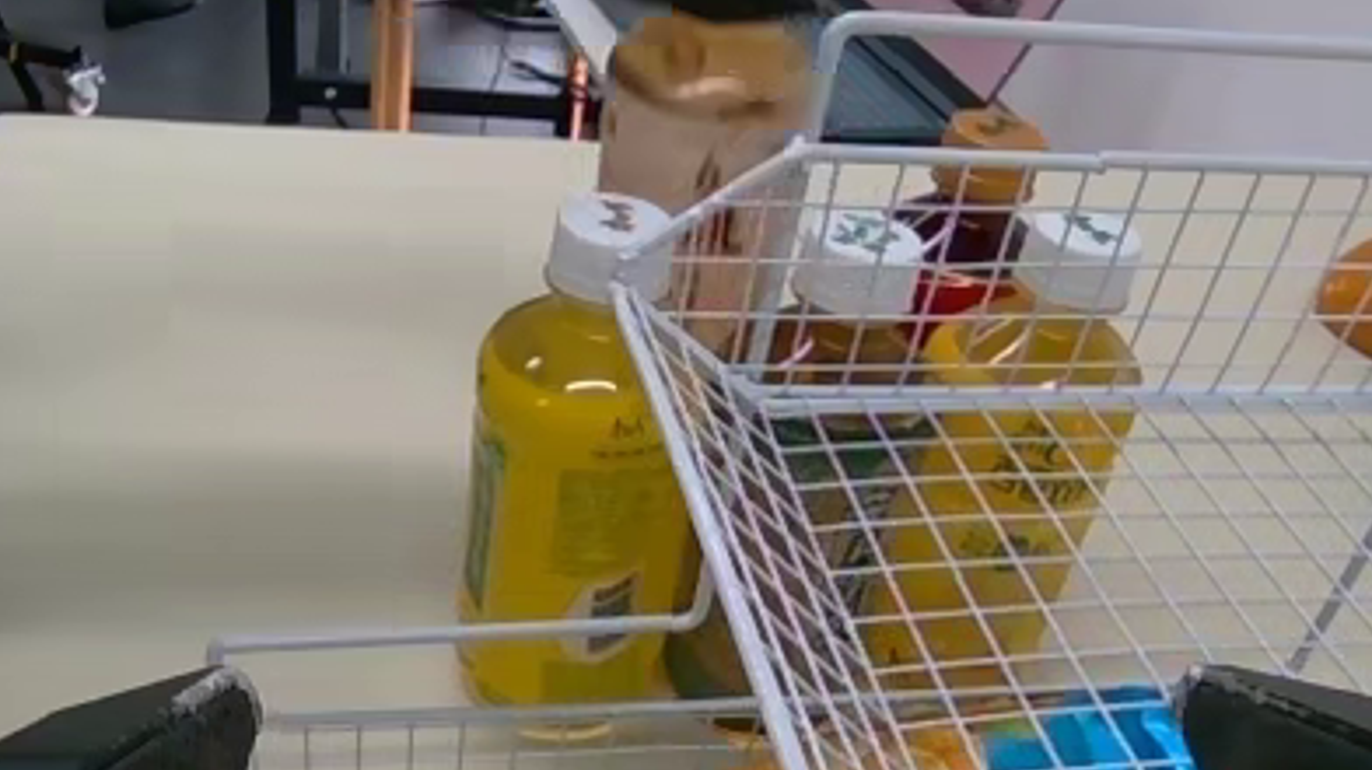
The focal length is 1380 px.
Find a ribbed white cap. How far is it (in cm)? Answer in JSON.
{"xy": [1079, 260], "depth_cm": 33.7}
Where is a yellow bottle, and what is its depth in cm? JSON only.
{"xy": [572, 488], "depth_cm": 33.6}
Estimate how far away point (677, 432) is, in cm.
21.8
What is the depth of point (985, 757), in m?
0.270
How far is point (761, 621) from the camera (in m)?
0.187
